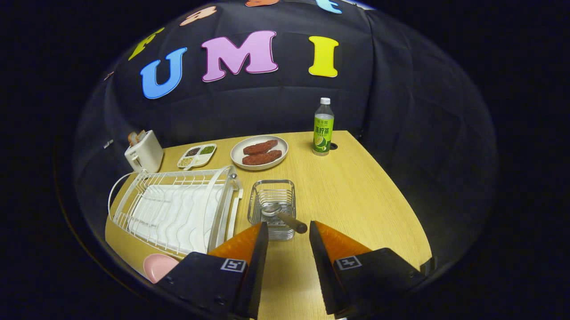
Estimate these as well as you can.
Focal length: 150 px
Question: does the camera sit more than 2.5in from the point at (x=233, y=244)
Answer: Yep.

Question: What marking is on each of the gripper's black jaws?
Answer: A small black and white square marker

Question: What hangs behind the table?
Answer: A black cloth backdrop with colorful letters on it hangs behind the table.

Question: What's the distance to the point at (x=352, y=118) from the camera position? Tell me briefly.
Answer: About 29in.

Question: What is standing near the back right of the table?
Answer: It is a bottle with a green label and a pale cap.

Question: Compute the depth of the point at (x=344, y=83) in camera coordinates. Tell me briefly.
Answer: 23in.

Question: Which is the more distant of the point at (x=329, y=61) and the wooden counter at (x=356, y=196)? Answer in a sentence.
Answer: I'd go with the point at (x=329, y=61).

